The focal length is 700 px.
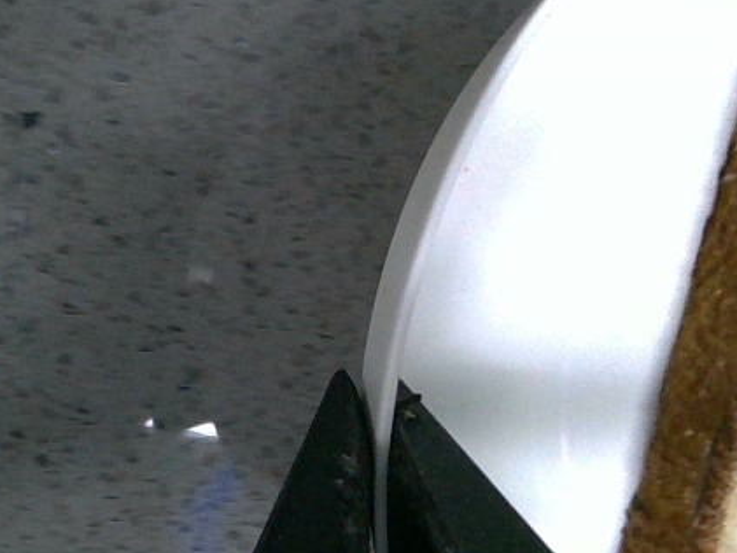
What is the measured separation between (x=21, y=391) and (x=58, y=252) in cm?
2.6

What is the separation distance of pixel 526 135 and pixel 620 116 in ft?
0.083

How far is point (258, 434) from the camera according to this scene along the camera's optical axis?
14.2cm

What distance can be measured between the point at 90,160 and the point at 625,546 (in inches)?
5.14

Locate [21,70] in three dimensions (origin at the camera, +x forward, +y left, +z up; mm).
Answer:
(117, 61, 36)

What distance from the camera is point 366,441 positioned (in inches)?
3.31

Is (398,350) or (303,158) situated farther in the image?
(303,158)

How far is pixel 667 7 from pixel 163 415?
0.397 ft

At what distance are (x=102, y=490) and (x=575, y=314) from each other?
0.315 feet

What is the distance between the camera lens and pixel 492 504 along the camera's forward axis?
0.247ft

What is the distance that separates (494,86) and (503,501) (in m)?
0.048

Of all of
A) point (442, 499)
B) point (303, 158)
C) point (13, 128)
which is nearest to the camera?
point (442, 499)

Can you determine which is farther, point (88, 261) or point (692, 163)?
point (692, 163)

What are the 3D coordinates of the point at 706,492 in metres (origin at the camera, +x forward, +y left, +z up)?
(0.141, -0.064, -0.041)

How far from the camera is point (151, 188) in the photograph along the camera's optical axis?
0.128m

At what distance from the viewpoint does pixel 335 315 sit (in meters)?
0.147

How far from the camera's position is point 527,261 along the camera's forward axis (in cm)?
12.7

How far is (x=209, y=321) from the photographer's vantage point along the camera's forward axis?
135 millimetres

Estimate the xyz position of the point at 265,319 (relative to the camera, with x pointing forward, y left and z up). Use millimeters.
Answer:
(140, 21, -9)

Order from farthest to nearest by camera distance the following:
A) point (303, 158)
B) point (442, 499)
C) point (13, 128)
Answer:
point (303, 158)
point (13, 128)
point (442, 499)

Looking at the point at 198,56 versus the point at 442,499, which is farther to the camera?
the point at 198,56

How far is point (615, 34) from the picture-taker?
0.127m

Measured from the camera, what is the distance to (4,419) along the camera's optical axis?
0.395ft
